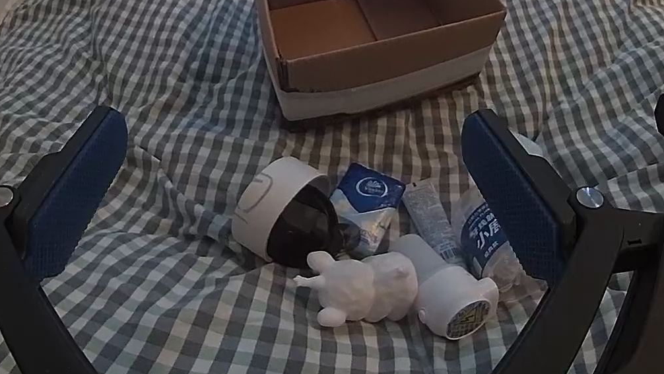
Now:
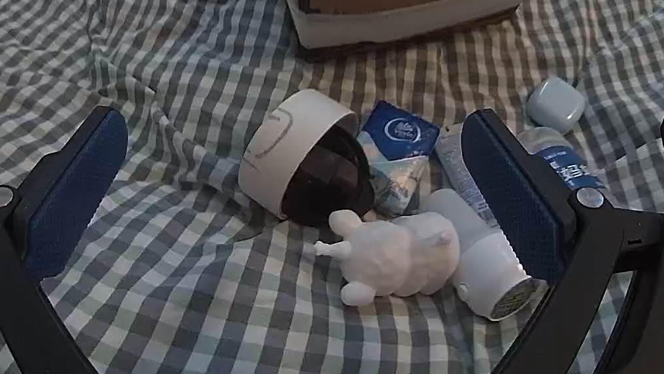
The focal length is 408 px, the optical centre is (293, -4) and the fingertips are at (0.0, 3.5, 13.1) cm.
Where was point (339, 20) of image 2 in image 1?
[315, 96]
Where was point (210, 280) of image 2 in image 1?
[211, 303]
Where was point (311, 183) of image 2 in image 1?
[292, 232]
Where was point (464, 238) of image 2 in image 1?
[421, 272]
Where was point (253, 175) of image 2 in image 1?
[242, 226]
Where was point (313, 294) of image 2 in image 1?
[295, 316]
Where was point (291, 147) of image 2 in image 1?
[272, 202]
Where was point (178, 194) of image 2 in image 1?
[183, 244]
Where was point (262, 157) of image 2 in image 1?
[249, 211]
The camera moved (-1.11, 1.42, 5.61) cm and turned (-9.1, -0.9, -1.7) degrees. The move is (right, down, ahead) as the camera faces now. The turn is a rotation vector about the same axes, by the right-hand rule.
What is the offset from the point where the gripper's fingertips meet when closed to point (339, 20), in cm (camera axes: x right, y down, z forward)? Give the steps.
Match in image 1: (315, 96)
Lens distortion: small
With the camera's turn undone = (315, 96) rotated by (9.1, 0.9, 1.7) degrees = (319, 30)
Shift in x = 319 - 339 = -20 px
Pixels from centre = 319 - 293 = 26 px
Depth = (focal length × move right - pixels from centre × move ahead) / shift = (408 × (-1.11) - 26 × 5.61) / (-20) = (-452.88 - 145.86) / (-20) = -598.74 / (-20) = 29.9 cm
Right of the camera = (x - centre x) × depth / focal length = (339 - 293) × 29.9 / 408 = 3.4 cm
Down from the camera = (y - centre y) × depth / focal length = (20 - (-4)) × 29.9 / 408 = 1.8 cm
Offset = (right, down, depth) - fingertips = (3.4, 1.8, 29.9) - (0.0, 3.5, 13.1) = (3.4, -1.7, 16.8) cm
Would closing now pinch that exact spot? no
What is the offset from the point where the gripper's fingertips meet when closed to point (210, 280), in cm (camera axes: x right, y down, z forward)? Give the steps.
Match in image 1: (211, 303)
Lens distortion: too large to triangulate
Depth ≈ 14.5 cm
Right of the camera ≈ -3.6 cm
Down from the camera ≈ 12.5 cm
Offset = (right, down, depth) - fingertips = (-3.6, 12.5, 14.5) - (0.0, 3.5, 13.1) = (-3.6, 9.0, 1.4) cm
Would closing now pinch that exact spot? no
